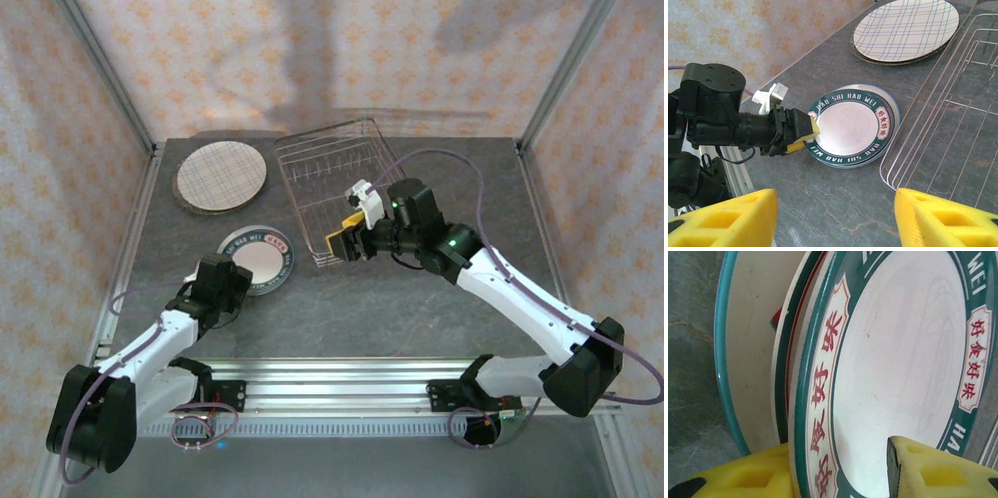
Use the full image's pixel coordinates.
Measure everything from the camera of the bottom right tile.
* **end effector lateral offset to the teal-rimmed plate at pixel 746,341 (inches; count left as positive):** 1.4
* **the teal-rimmed plate at pixel 746,341 vertical offset from gripper line, gripper frame (inches; positive means up):** 1.4
* **forward reach from fingertips to the teal-rimmed plate at pixel 746,341 (inches):** 0.6
